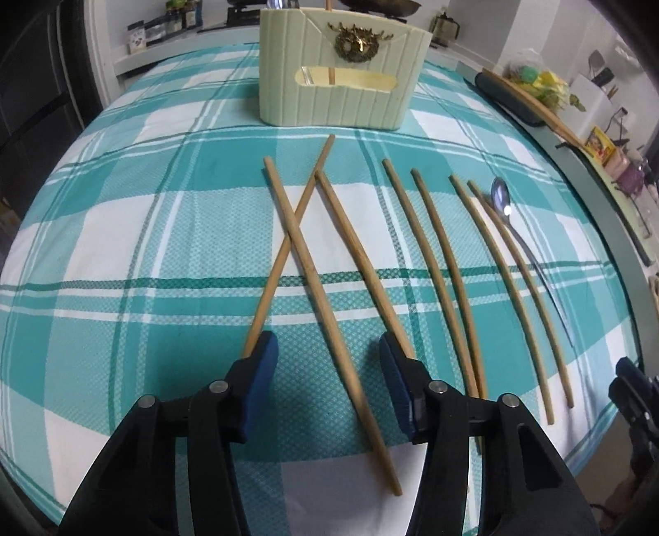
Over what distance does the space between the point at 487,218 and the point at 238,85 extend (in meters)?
0.362

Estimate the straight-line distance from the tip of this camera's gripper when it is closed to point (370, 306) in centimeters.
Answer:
3.0

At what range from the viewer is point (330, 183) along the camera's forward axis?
18.4 centimetres

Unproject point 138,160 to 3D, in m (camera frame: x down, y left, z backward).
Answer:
(-0.112, 0.188, -0.182)

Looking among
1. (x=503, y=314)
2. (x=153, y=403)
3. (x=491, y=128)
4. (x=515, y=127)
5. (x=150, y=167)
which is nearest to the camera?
(x=153, y=403)

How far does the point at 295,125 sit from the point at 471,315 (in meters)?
0.227

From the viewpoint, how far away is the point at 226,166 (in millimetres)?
184

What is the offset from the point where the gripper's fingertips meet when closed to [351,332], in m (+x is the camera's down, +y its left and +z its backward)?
(-0.004, -0.013, 0.000)

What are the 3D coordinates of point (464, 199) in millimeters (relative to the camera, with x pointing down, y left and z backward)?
(-66, -123, -198)

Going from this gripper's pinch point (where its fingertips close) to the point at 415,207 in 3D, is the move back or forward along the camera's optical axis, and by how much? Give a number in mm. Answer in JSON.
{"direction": "forward", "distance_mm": 54}

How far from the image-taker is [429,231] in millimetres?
174

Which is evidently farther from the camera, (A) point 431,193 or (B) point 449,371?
(A) point 431,193

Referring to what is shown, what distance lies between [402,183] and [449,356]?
0.459 ft

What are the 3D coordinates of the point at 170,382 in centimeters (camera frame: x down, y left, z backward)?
(5.6, 8.1, -10.5)

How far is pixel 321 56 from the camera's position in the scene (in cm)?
15.9

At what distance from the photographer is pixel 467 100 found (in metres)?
0.386

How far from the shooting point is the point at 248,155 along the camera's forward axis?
0.193 metres

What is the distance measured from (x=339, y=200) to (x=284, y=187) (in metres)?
0.041

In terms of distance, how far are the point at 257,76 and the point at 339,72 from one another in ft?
0.716

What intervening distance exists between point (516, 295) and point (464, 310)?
0.059 metres

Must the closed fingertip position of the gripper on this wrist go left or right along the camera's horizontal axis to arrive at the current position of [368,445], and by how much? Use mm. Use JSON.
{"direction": "right", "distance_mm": 20}

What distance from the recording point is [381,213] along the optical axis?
174mm

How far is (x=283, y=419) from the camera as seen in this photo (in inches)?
4.12

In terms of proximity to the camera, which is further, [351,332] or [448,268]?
[448,268]

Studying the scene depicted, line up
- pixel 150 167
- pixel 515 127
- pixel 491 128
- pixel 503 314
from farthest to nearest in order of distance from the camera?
1. pixel 515 127
2. pixel 491 128
3. pixel 150 167
4. pixel 503 314

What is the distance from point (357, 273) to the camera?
0.486ft

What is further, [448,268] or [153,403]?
[448,268]
